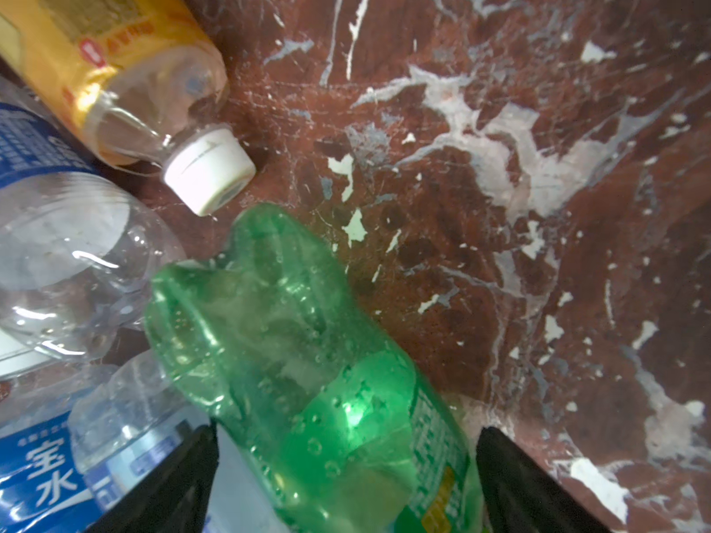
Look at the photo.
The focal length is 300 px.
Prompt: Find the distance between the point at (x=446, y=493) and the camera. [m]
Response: Approximately 0.082 m

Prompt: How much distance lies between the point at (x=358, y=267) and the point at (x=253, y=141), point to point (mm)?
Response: Approximately 69 mm

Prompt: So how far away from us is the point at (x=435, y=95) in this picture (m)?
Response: Approximately 0.112 m

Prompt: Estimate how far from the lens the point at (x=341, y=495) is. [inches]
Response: Approximately 3.0 in

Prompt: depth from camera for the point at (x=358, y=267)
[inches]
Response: Approximately 5.0 in

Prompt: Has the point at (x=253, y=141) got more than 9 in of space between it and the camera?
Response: No

